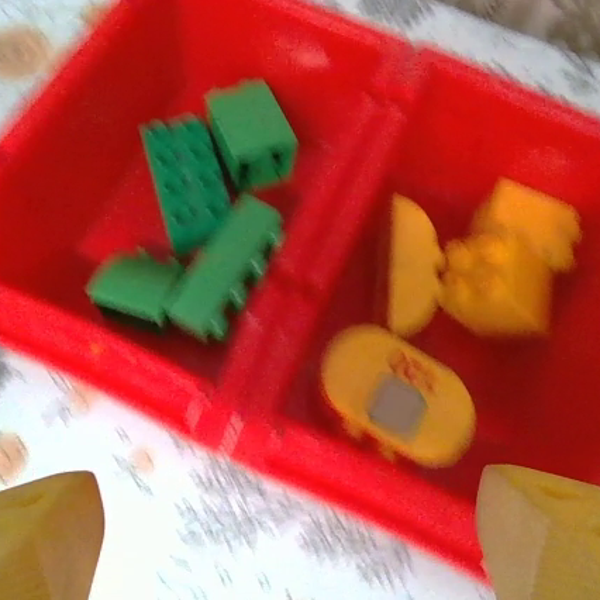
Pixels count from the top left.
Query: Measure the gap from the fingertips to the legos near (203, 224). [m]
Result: 0.175 m.
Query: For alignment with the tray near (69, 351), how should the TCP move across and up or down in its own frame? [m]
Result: Left by 0.084 m, down by 0.042 m.
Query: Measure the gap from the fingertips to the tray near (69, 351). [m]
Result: 0.148 m.
